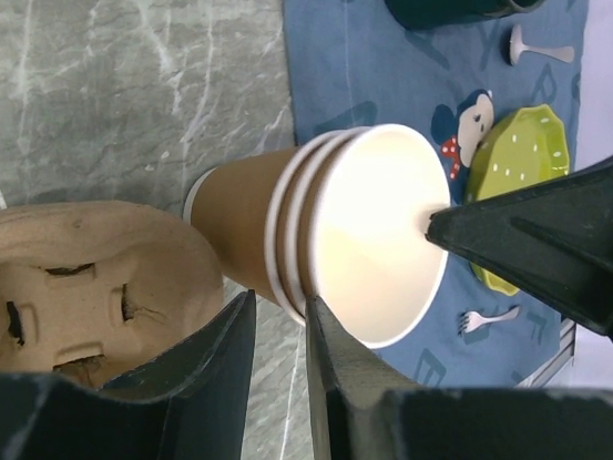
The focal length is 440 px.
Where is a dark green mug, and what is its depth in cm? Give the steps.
Pixel: (442, 0)
Edge pixels: (387, 7), (537, 7)
Apparent size = 537 − 387 = 150 px
Physical size ≈ 9.4 cm
Depth = focal length × physical size ÷ apparent size = 440 × 9.4 ÷ 150 = 27.6 cm
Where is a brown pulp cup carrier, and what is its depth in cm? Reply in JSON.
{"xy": [65, 283], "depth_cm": 18.8}
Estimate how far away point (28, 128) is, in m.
0.192
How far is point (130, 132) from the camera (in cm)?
21.8
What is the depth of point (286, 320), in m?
0.308
